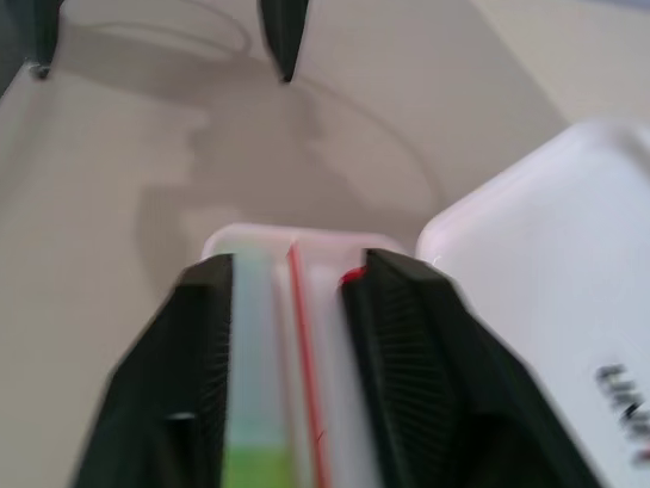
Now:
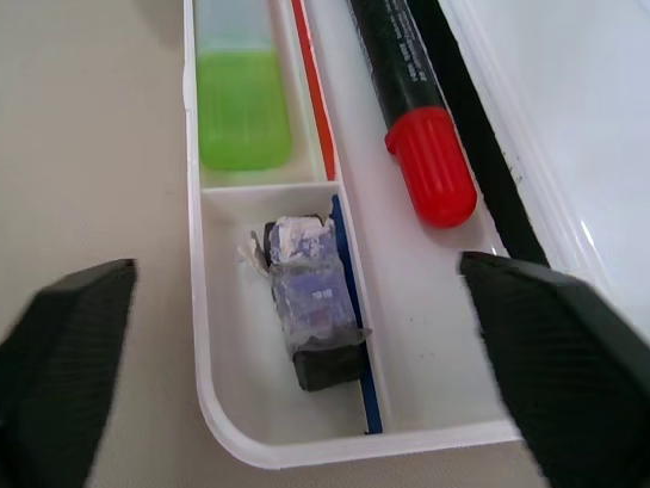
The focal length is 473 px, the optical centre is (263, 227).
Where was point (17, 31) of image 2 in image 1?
[14, 322]
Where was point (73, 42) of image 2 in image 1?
[69, 340]
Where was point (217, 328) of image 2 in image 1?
out of view
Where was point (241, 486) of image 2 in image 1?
out of view
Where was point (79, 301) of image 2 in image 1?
on the gripper
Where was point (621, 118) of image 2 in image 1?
out of view
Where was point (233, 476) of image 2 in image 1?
out of view
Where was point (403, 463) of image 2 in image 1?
out of view
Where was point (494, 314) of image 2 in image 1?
on the gripper
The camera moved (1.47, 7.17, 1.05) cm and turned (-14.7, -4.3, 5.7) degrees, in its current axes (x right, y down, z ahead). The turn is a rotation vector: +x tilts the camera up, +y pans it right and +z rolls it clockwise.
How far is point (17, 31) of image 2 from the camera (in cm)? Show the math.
In image 1: (14, 322)
Lens distortion: small
Corrected for the turn = (14, 322) rotated by (14.7, 4.3, -5.7) degrees = (67, 219)
Disparity in y = 219 - 31 = 188 px
Pixels from centre = 219 - 227 = -8 px
Depth = (focal length · move down - pixels from centre · move ahead) / disparity = (473 · 7.17 - (-8) · 1.05) / 188 = (3391.41 - (-8.4)) / 188 = 3399.81 / 188 = 18.1 cm
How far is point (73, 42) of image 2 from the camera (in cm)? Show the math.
In image 1: (69, 340)
Lens distortion: small
Corrected for the turn = (69, 340) rotated by (14.7, 4.3, -5.7) degrees = (120, 231)
Disparity in y = 231 - 42 = 189 px
Pixels from centre = 231 - 227 = 4 px
Depth = (focal length · move down - pixels from centre · move ahead) / disparity = (473 · 7.17 - 4 · 1.05) / 189 = (3391.41 - 4.2) / 189 = 3387.21 / 189 = 17.9 cm
